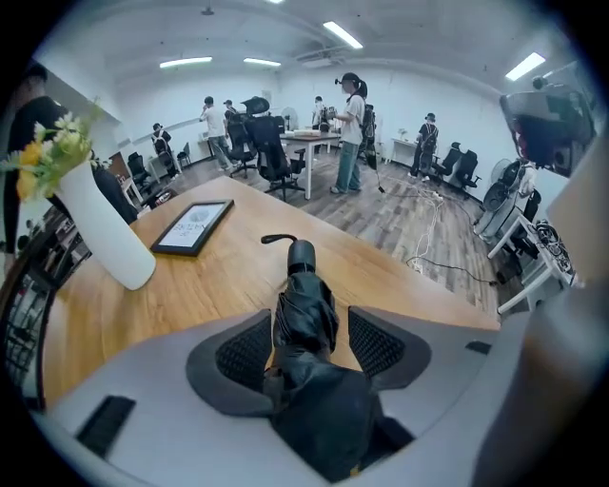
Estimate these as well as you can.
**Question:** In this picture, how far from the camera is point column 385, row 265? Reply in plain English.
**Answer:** The z-distance from the camera to point column 385, row 265 is 243 mm.

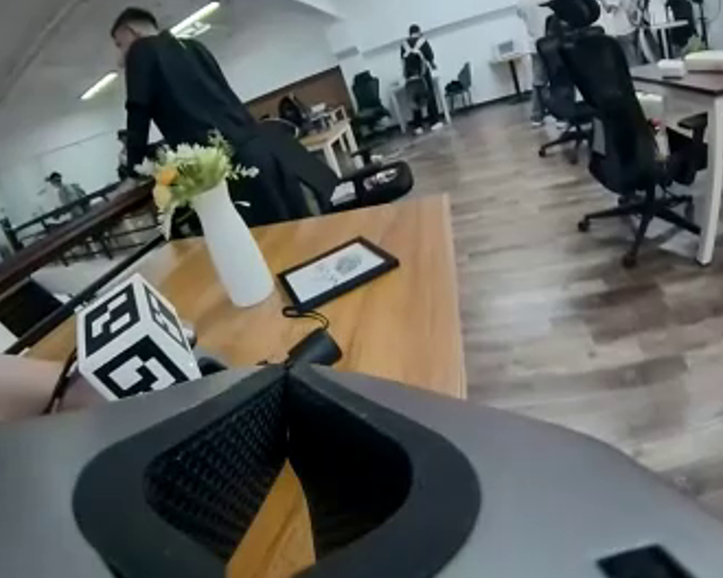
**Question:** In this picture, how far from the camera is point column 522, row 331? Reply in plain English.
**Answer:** The z-distance from the camera to point column 522, row 331 is 1384 mm.

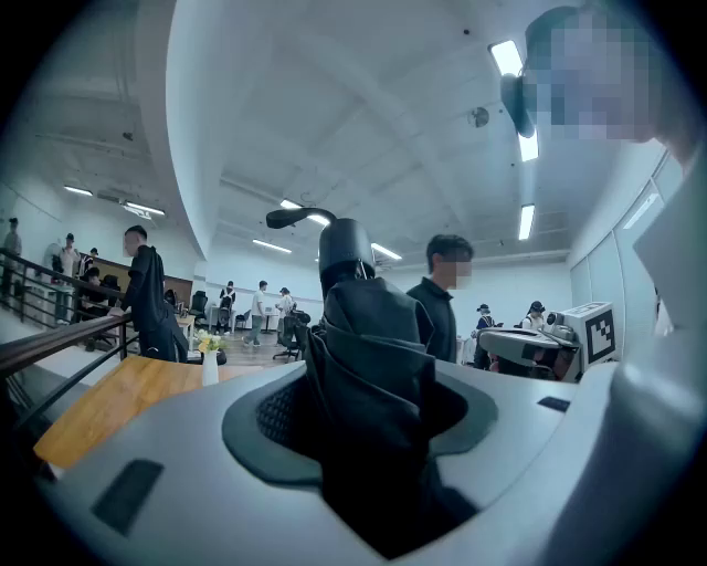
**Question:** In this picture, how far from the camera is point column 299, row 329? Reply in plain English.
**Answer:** The z-distance from the camera to point column 299, row 329 is 2226 mm.

